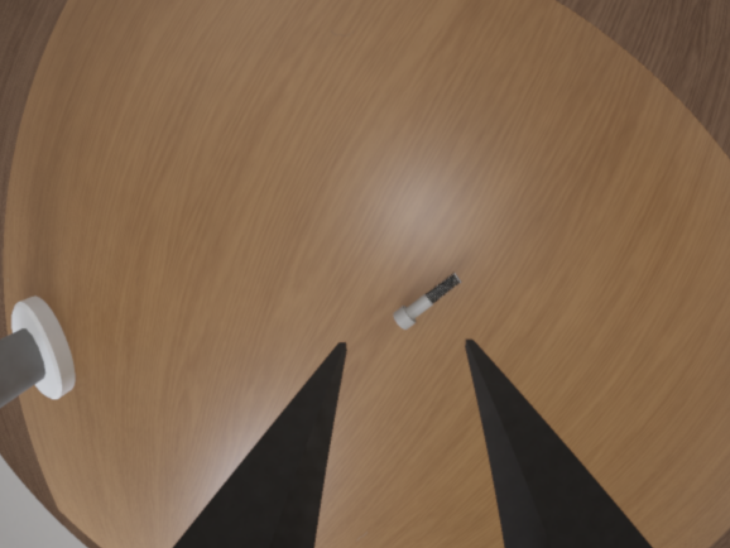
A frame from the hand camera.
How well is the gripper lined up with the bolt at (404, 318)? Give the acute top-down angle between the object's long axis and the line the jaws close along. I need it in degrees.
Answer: 38°
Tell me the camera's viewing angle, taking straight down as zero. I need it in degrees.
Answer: 16°
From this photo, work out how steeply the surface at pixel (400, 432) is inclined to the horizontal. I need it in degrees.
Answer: 0°
